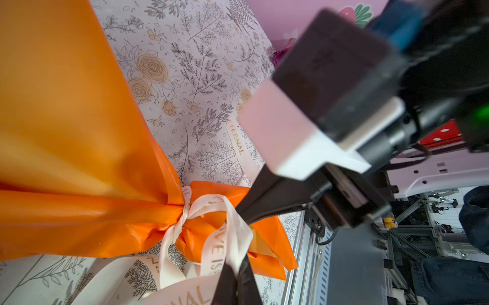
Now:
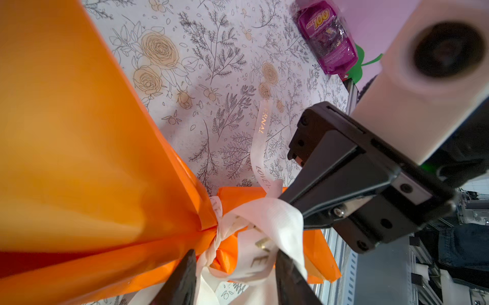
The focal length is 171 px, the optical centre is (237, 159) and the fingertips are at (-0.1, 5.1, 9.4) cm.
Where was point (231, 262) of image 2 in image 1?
[196, 243]
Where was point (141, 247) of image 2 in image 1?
[108, 201]
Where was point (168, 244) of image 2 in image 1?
[135, 207]
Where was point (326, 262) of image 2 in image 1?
[285, 254]
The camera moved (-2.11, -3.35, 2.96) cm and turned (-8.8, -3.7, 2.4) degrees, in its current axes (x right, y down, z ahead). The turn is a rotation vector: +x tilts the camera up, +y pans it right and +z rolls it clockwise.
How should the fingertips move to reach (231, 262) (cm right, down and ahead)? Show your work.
In image 1: (196, 243)
Lens distortion: small
Without the rotation = (196, 243) rotated by (8.8, 3.7, -2.4) degrees = (212, 213)
Parallax in y = 213 - 262 = -49 px
Pixels from centre = 213 - 159 = 54 px
Depth = (focal length * move down - pixels from centre * move ahead) / parallax = (171 * (-3.35) - 54 * 2.96) / (-49) = (-572.85 - 159.84) / (-49) = -732.69 / (-49) = 15.0 cm
Right of the camera ~ -0.5 cm
Down from the camera ~ 8.5 cm
From the fingertips = (right, down, depth) - fingertips = (-0.5, 8.5, 15.0) - (-0.1, 5.1, 9.4) = (-0.4, 3.4, 5.6) cm
Between the fingers? no
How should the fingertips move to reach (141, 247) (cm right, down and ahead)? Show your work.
In image 1: (108, 201)
Lens distortion: small
Without the rotation = (108, 201) rotated by (8.8, 3.7, -2.4) degrees = (129, 177)
Parallax in y = 177 - 247 = -70 px
Pixels from centre = 177 - 159 = 18 px
Depth = (focal length * move down - pixels from centre * move ahead) / parallax = (171 * (-3.35) - 18 * 2.96) / (-70) = (-572.85 - 53.28) / (-70) = -626.13 / (-70) = 8.9 cm
Right of the camera ~ -5.0 cm
Down from the camera ~ 4.3 cm
From the fingertips = (right, down, depth) - fingertips = (-5.0, 4.3, 8.9) - (-0.1, 5.1, 9.4) = (-4.9, -0.8, -0.5) cm
Between the fingers? maybe
